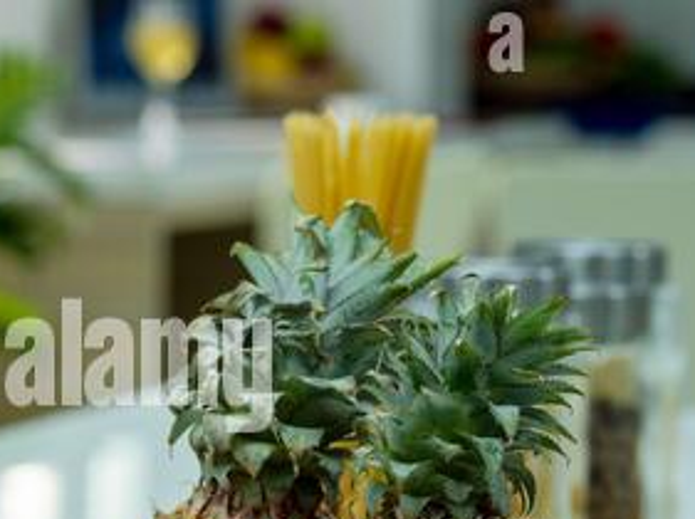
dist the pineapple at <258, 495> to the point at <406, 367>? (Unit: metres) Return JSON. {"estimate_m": 0.09}
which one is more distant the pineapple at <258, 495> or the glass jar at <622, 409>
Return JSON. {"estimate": "glass jar"}
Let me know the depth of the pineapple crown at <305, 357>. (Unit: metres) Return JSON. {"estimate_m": 1.21}
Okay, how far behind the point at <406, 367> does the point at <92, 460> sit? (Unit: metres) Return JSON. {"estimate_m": 1.14}
